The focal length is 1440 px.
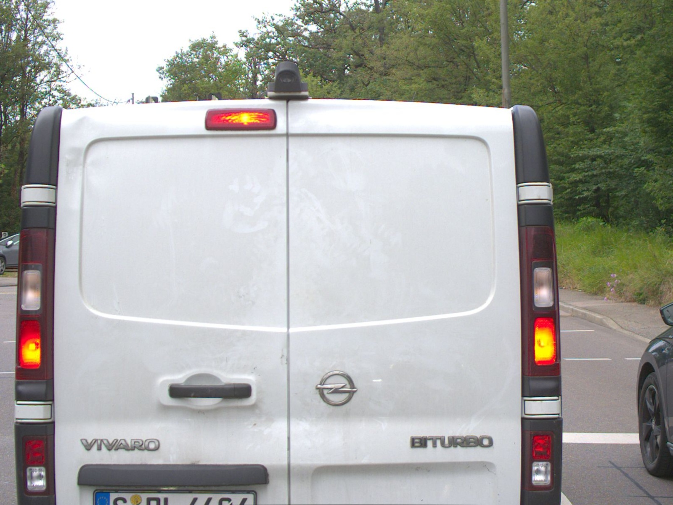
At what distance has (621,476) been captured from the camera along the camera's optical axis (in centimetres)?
876

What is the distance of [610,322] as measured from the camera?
70.8 ft

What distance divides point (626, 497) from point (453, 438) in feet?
12.5

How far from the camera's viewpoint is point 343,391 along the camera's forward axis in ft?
15.1

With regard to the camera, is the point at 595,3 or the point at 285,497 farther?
the point at 595,3

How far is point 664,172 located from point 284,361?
113ft

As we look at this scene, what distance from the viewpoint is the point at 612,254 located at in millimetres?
29662

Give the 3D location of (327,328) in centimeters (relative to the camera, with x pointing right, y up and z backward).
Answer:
(-3, -24, -463)

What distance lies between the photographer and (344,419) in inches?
183

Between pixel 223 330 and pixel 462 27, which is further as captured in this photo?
pixel 462 27

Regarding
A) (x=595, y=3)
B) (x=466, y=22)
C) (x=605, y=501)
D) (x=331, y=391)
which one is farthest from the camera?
(x=466, y=22)

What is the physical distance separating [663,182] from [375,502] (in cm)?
3519

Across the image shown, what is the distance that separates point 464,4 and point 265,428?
203ft

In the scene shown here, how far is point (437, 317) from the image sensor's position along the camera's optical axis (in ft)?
15.3

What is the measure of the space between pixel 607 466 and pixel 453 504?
4.80 meters

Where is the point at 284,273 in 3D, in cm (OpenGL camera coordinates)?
(-17, -7, -463)

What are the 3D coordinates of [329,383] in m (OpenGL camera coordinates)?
(-0.02, -0.42, -4.63)

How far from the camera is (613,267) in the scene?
27006 mm

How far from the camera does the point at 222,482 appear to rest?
4.61 m

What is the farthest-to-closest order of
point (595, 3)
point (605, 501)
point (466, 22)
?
point (466, 22)
point (595, 3)
point (605, 501)

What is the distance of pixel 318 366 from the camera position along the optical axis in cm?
462

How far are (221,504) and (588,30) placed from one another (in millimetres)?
37921
